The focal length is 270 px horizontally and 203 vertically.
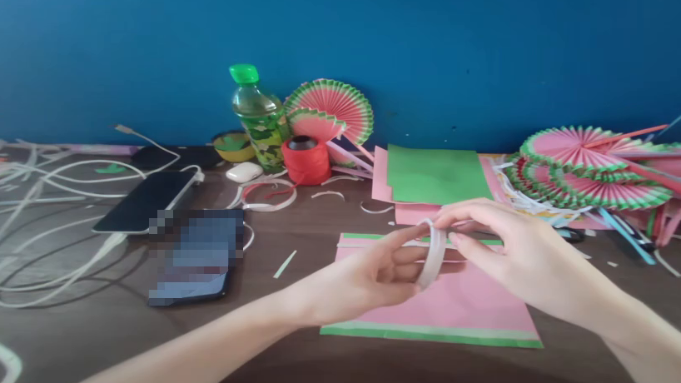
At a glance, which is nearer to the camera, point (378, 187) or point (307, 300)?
point (307, 300)

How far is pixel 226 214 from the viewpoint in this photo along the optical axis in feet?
1.294

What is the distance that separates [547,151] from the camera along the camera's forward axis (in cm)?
36.0

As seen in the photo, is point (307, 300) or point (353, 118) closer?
point (307, 300)

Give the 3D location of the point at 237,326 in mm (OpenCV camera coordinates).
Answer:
(-65, 117, 181)

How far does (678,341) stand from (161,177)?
0.577 metres

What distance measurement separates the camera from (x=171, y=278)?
31.7 centimetres

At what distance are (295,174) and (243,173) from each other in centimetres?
9.8

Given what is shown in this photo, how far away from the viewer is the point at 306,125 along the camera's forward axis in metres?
0.408

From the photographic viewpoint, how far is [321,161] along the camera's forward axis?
0.410m

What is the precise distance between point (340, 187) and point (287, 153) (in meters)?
0.106

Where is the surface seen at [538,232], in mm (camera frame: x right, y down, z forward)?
(122, 33, 152)

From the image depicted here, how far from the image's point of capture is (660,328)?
0.416 ft

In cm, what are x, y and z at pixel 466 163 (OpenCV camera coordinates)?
(22.4, -6.7, 44.6)

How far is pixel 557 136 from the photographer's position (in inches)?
14.93

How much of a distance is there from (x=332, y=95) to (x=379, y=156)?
5.44 inches

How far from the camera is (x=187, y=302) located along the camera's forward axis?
30.1 cm

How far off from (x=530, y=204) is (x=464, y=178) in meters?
0.109

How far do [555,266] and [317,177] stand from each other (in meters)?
0.335

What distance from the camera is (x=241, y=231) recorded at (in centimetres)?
37.4
